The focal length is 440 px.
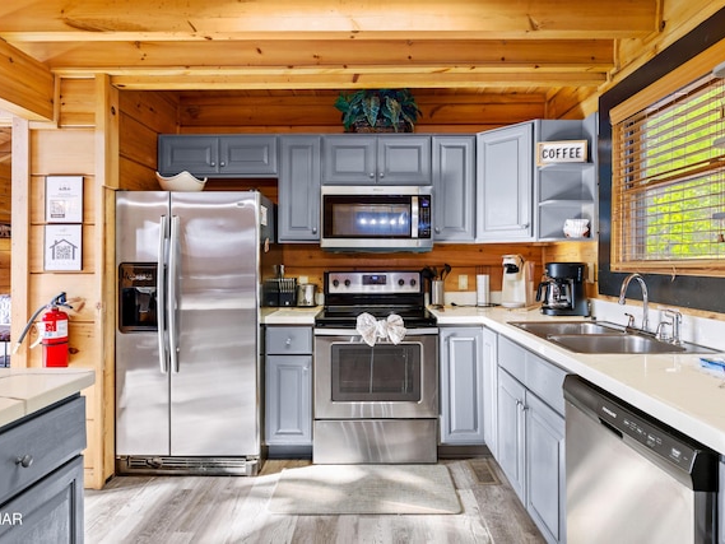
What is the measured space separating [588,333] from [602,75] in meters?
1.49

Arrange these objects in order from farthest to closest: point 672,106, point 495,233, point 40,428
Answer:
point 495,233 → point 672,106 → point 40,428

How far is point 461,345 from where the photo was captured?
2735 millimetres

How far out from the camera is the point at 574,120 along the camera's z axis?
2.74 m

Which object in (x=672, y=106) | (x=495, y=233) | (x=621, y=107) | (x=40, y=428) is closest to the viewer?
(x=40, y=428)

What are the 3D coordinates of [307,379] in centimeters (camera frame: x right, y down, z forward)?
(-34, 67, 273)

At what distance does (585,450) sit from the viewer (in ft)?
4.62

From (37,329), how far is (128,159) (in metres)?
1.13

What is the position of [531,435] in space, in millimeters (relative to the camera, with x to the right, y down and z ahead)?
(755, 726, 1928)

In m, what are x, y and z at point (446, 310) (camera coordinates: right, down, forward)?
(0.58, 0.26, 3.02)

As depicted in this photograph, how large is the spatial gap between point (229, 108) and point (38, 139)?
4.27 feet

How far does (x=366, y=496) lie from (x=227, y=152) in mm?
2366

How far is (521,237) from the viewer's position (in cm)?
274

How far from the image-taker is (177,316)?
2.57 metres

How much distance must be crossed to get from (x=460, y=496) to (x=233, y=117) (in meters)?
3.07

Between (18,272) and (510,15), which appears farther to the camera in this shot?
(18,272)

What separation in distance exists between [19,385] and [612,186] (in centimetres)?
266

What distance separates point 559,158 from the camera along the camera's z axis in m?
2.54

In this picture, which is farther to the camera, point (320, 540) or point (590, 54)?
point (590, 54)

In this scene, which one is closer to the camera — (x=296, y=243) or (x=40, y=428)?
(x=40, y=428)

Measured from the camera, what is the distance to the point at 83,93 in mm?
2599

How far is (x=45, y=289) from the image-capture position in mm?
2595

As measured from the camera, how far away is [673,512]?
0.98 m
